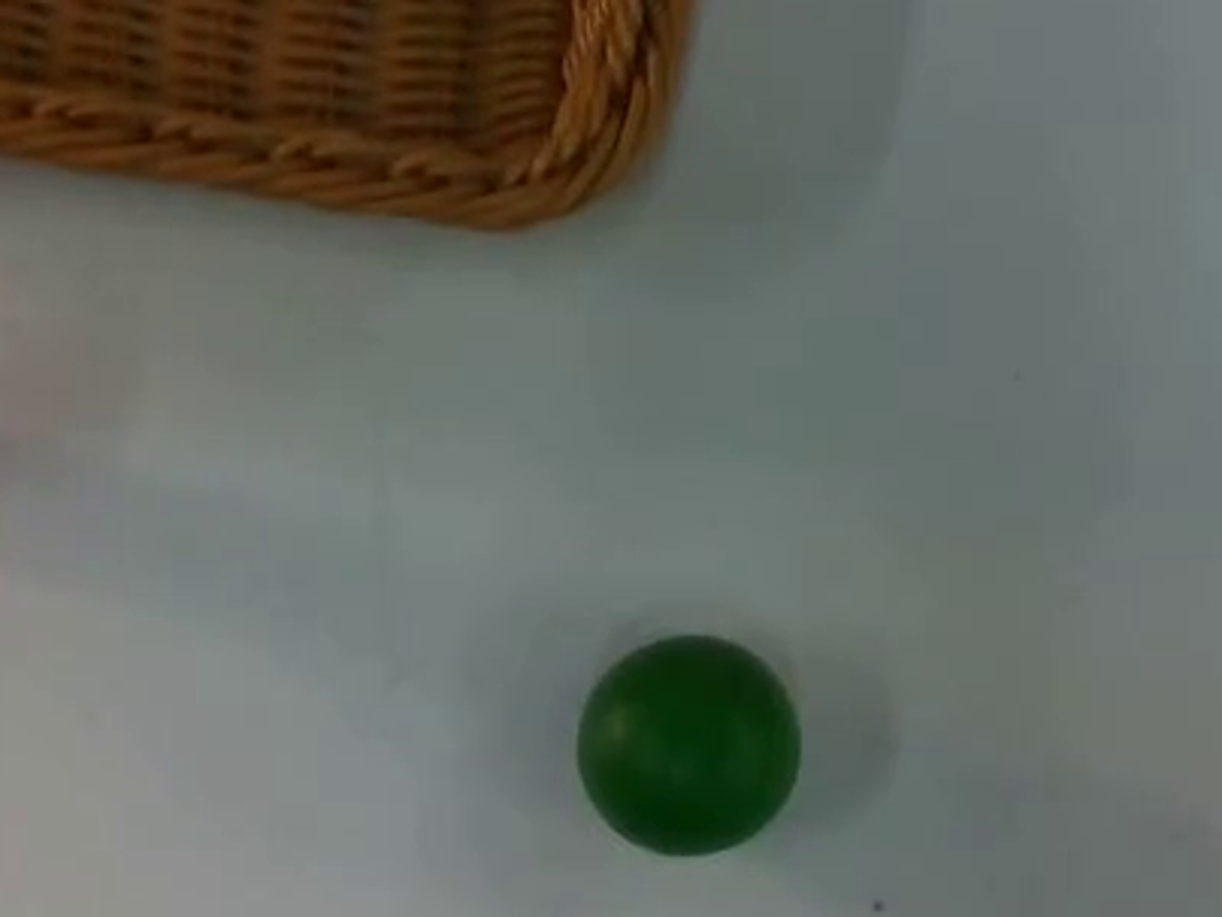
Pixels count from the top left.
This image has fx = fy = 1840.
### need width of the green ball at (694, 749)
About 0.044 m

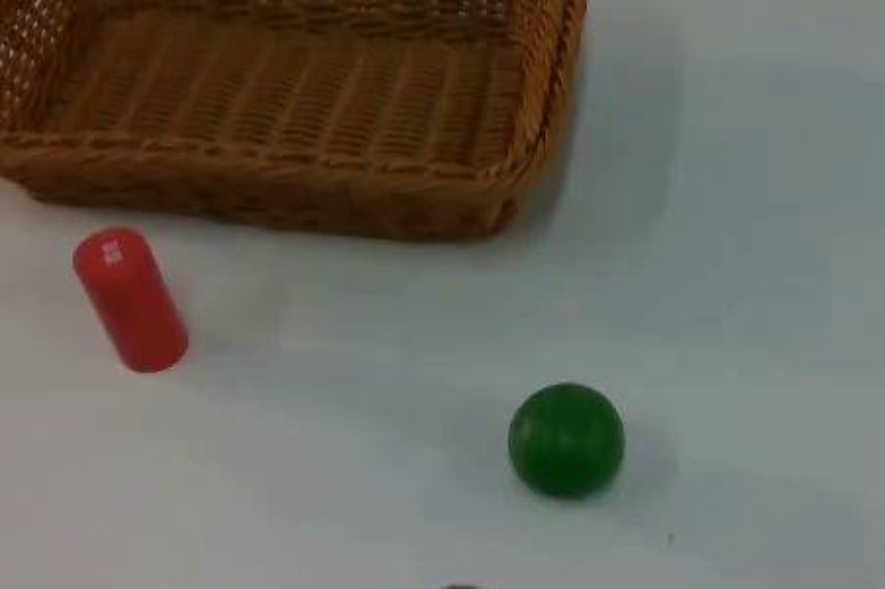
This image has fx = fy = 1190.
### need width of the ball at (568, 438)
About 0.043 m

